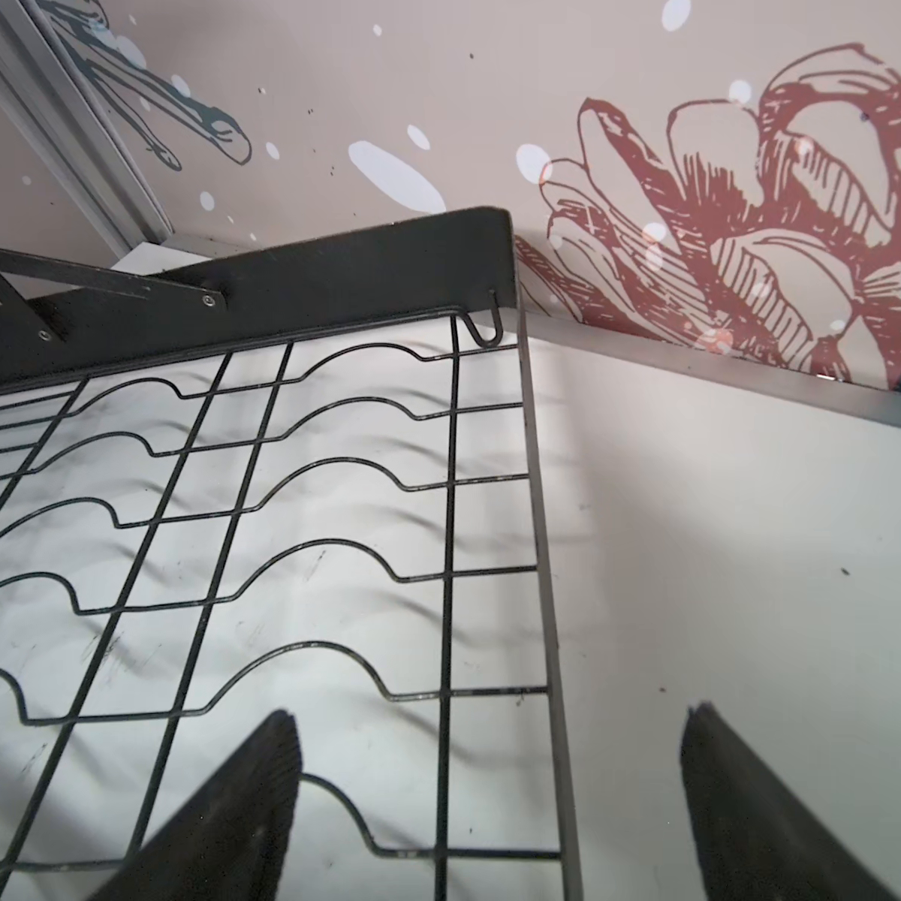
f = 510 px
By how much should the gripper move forward to bring its tips level with the dish rack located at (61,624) in mm?
=> ~89 mm
what sideways move puts the gripper in line with the dish rack in mm?
=> Left: 169 mm
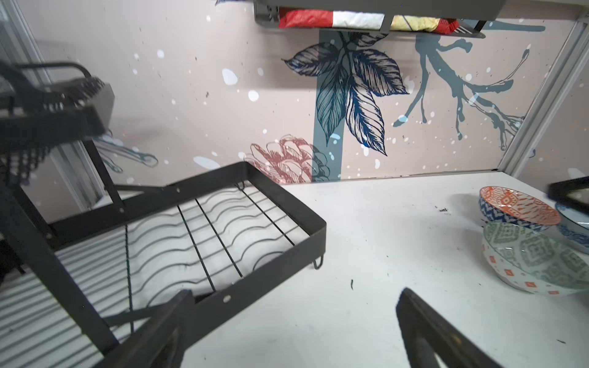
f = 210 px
By how much should the gripper move forward to bring its tips level with the dish rack located at (158,263) in mm?
=> ~171 mm
what sideways move puts the gripper in line with the dish rack located at (158,263) in mm?
=> Left: 204 mm
